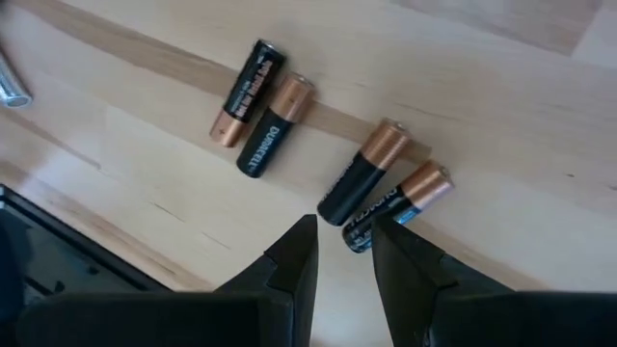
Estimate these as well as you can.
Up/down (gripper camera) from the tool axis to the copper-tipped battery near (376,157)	up
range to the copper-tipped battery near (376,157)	0.12m
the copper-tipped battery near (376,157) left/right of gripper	right
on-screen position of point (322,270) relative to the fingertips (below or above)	below
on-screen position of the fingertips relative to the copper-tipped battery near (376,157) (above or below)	below
